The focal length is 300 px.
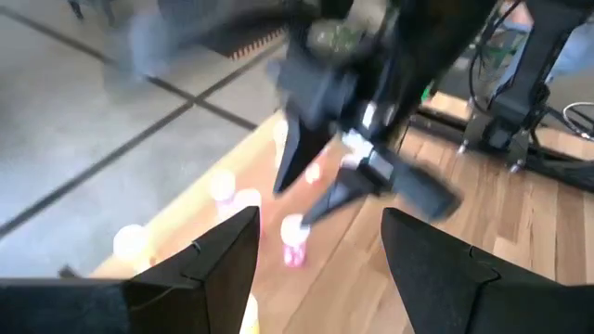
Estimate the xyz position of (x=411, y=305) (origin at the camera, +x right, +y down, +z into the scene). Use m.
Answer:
(0.032, 0.039, 0.086)

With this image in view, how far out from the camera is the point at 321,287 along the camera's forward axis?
452 millimetres

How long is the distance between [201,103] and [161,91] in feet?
1.16

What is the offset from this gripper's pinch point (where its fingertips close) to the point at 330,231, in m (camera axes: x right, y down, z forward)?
(0.045, 0.087, 0.406)

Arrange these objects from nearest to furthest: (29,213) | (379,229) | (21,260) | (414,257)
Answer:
(414,257) < (379,229) < (21,260) < (29,213)

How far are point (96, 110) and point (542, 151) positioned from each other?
236.7 cm

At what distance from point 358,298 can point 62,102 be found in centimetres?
245.7

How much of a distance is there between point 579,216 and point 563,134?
223 mm

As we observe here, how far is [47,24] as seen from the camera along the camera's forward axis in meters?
2.83

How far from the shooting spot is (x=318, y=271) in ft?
1.53

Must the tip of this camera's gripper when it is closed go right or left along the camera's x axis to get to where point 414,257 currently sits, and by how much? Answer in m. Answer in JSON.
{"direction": "right", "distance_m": 0.022}

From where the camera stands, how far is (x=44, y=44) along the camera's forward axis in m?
2.58

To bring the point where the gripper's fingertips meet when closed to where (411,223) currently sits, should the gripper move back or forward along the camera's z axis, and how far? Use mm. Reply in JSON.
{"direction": "back", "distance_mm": 18}

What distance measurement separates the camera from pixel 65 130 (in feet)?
6.15

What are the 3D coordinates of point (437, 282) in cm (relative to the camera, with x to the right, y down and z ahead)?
(3.4, 2.8, 7.4)

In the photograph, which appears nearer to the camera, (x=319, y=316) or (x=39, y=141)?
(x=319, y=316)

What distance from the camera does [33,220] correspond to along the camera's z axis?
1.44 meters

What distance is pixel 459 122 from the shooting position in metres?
0.69

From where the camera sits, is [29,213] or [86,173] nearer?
[29,213]

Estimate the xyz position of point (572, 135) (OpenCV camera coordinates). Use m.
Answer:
(0.604, -0.074, 0.657)

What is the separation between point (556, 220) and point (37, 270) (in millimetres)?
1787

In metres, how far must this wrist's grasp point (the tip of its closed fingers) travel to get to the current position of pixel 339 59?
0.14

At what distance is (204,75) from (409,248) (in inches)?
99.45

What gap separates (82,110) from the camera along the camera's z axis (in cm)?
200.8

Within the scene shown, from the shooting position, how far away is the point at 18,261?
1306 millimetres

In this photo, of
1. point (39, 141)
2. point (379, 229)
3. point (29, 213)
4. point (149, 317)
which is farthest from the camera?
point (39, 141)

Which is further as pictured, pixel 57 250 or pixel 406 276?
pixel 57 250
